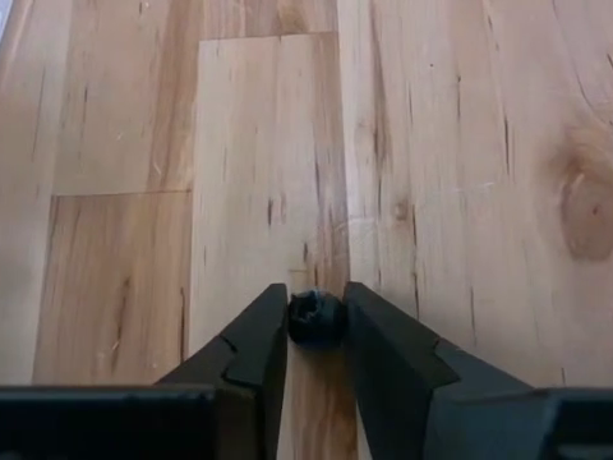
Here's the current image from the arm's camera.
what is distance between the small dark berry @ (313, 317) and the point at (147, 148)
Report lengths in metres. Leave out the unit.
0.068
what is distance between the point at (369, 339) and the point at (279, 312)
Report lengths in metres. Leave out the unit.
0.019
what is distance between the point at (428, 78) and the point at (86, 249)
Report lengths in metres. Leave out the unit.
0.106
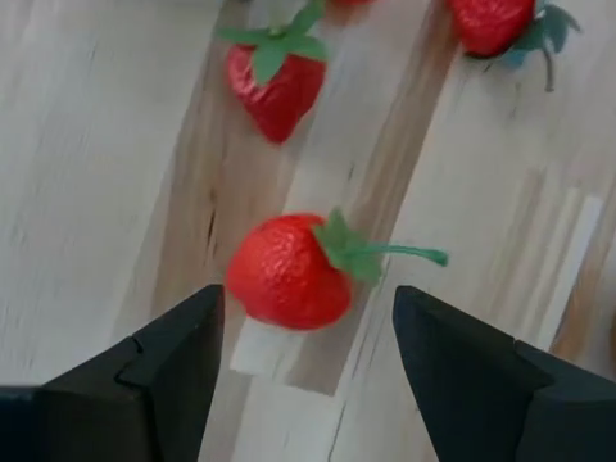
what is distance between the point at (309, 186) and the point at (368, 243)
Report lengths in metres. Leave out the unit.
0.031
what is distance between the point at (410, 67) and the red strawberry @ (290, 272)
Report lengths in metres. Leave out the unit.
0.092
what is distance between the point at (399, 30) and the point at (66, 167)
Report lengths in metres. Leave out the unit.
0.128
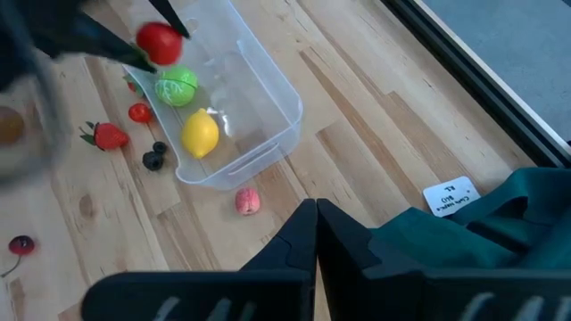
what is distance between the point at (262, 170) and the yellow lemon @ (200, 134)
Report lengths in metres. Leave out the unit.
0.085
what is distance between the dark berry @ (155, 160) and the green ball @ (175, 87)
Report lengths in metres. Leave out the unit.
0.094
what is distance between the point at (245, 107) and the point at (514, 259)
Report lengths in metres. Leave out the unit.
0.331
